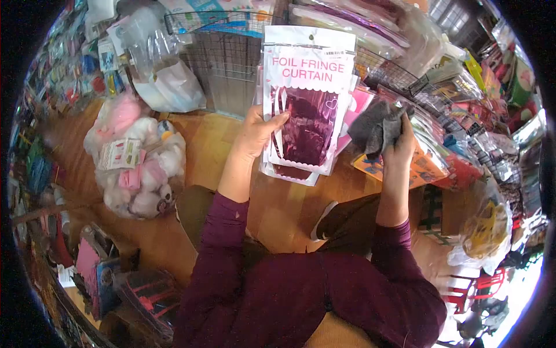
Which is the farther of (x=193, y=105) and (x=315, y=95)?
(x=193, y=105)

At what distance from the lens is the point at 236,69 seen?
605mm

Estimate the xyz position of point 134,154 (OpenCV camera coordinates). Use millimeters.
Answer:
(-576, -88, 520)

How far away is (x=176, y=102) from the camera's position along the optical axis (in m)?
0.651

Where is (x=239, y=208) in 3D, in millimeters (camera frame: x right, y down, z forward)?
(-77, 58, 323)

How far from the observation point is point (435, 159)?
0.431 m

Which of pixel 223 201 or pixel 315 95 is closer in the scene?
pixel 315 95

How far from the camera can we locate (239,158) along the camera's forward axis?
1.008 ft

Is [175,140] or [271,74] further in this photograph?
[175,140]

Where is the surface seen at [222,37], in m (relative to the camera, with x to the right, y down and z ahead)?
(-0.203, -0.487, 0.457)

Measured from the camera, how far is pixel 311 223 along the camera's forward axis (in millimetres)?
813

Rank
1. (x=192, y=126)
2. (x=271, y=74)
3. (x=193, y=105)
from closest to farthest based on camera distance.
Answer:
(x=271, y=74)
(x=193, y=105)
(x=192, y=126)

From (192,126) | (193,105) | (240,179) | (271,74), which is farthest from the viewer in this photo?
(192,126)

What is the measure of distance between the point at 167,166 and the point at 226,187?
20.26 inches

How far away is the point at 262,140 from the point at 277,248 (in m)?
0.596

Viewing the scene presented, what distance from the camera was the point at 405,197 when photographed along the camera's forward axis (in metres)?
0.293

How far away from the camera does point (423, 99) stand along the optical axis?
1.056 feet

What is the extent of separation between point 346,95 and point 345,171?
0.779 metres

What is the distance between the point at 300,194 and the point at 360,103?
544mm

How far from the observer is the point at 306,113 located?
276mm

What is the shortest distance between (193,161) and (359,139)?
0.855 m

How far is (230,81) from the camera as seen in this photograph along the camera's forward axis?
67.8 centimetres

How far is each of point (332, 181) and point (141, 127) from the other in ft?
3.368
